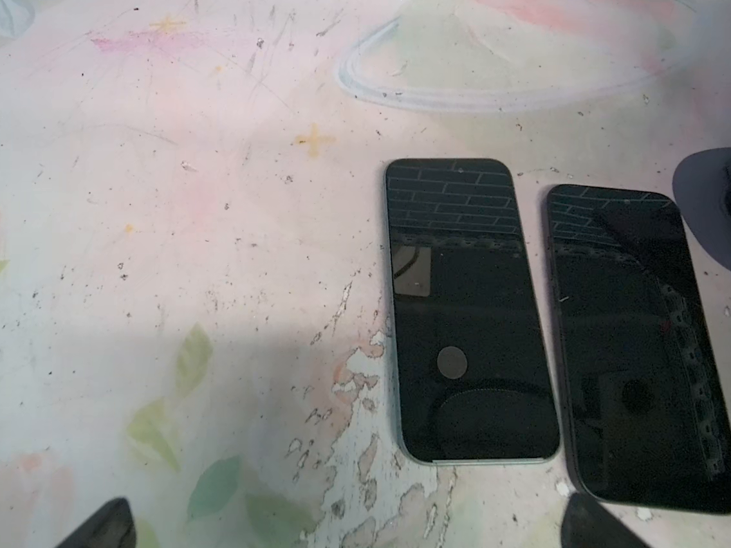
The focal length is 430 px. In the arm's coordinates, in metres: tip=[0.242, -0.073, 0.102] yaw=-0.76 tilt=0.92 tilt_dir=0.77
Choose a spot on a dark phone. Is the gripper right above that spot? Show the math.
Dark phone: at (474, 393)
Spot straight below the gripper: (326, 504)
Gap right in the picture ~ 0.067 m
Gap up in the picture ~ 0.041 m
Picture right, in the arm's axes = (cos(yaw), sin(yaw)) = (cos(-0.76), sin(-0.76)) = (0.725, -0.689)
Picture up, in the arm's axes = (-sin(yaw), cos(yaw)) = (0.689, 0.725)
Move = gap right * picture right + gap up * picture up = 0.067 * (0.725, -0.689) + 0.041 * (0.689, 0.725) = (0.077, -0.016) m
Target = tip + move = (0.242, -0.073) + (0.077, -0.016) = (0.319, -0.089) m
Length of the move = sqrt(0.077**2 + (-0.016)**2) = 0.079 m
Lined up (within 0.02 m)? 0.079 >= 0.02, so no
